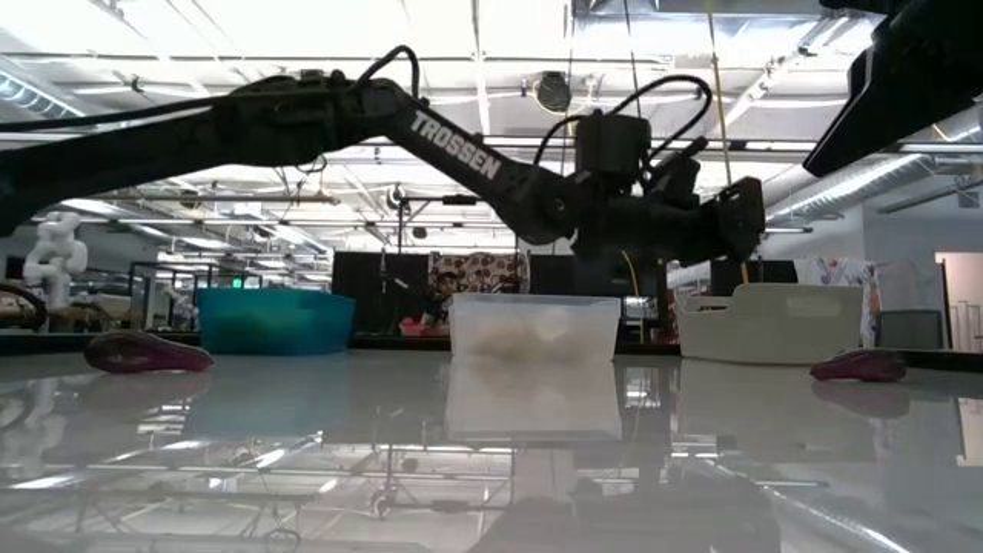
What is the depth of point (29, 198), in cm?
39.4
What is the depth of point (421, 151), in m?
0.467
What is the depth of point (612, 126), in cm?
49.7
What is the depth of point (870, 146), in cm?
30.2
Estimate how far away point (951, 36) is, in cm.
23.4
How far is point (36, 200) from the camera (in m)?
0.400
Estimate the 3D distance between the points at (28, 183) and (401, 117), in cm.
28.8
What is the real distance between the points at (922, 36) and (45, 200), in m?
0.594
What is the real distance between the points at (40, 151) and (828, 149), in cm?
56.1
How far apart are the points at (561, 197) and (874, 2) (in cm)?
25.1
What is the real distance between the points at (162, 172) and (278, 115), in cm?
11.7
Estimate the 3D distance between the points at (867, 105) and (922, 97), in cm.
2.5
